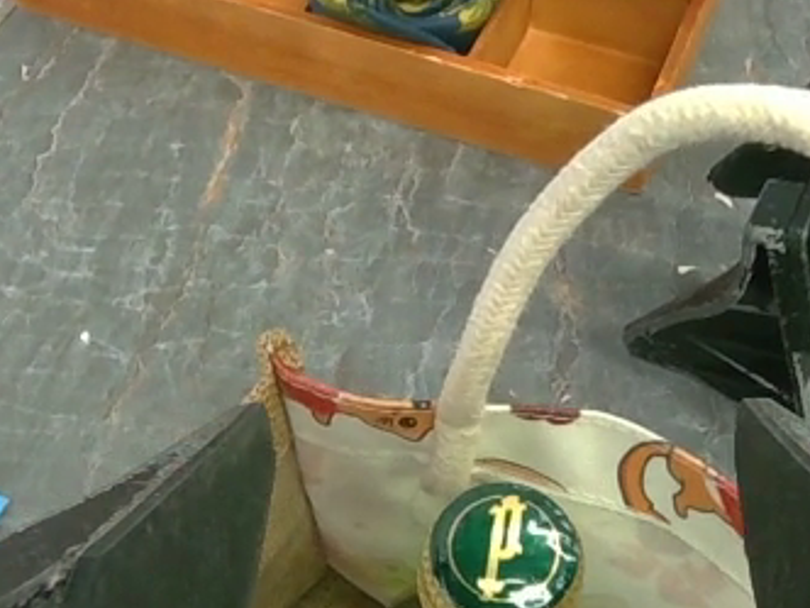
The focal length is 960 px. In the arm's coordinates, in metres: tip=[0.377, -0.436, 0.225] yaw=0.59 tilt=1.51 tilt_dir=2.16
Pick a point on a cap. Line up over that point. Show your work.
Cap: pixel (503, 555)
Where the gripper would land: (500, 475)
Offset right in the image: about 0.001 m
Offset up in the image: about -0.014 m
Image right, in the arm's axes = (cos(yaw), sin(yaw)) = (cos(0.59), sin(0.59)) = (0.831, 0.556)
Image up, in the arm's axes = (-sin(yaw), cos(yaw)) = (-0.556, 0.831)
Move = offset right * image right + offset up * image up = 0.001 * (0.831, 0.556) + (-0.014) * (-0.556, 0.831) = (0.009, -0.011) m
Target = tip + move = (0.377, -0.436) + (0.009, -0.011) = (0.386, -0.447) m
Distance to move = sqrt(0.009^2 + (-0.011)^2) = 0.014 m
Lined up before the move (within 0.02 m)? 0.014 < 0.02, so yes
